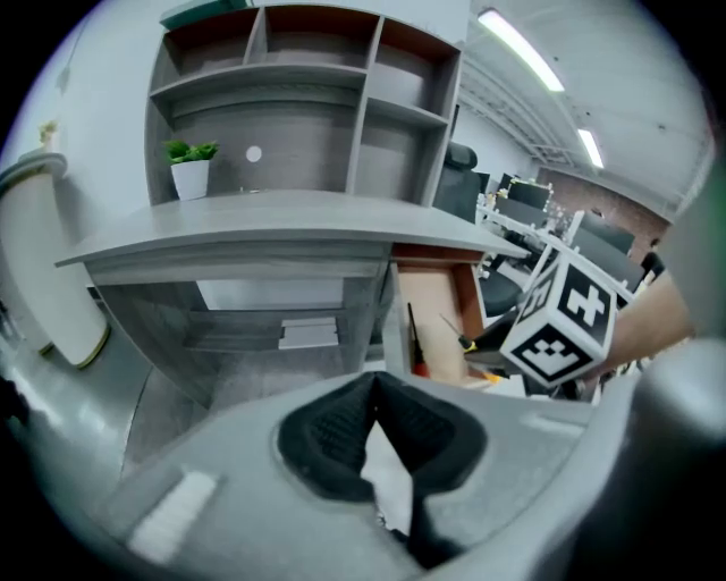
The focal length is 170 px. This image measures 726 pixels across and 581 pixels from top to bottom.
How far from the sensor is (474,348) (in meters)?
0.238

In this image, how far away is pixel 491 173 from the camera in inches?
117.63

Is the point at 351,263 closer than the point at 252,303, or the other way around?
the point at 351,263

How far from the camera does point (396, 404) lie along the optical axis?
0.280ft

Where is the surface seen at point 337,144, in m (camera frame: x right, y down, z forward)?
(-0.102, -0.436, 0.435)

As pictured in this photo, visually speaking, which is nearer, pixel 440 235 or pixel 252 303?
pixel 440 235

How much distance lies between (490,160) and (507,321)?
456.8cm

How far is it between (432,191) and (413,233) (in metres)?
0.404

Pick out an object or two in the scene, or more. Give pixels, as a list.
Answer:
- small potted plant (190, 166)

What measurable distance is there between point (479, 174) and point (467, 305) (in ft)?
10.911

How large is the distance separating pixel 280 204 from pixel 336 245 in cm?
12.2

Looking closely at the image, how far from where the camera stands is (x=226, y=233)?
13.0 centimetres

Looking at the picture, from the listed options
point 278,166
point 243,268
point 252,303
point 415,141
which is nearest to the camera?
point 243,268

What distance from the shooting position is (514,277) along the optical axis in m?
2.242

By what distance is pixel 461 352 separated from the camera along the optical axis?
12.91 inches

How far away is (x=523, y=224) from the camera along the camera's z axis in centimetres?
171.2

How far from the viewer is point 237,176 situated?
40.1 centimetres

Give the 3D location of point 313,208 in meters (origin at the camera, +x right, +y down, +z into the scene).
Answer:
(-0.083, -0.114, 0.232)
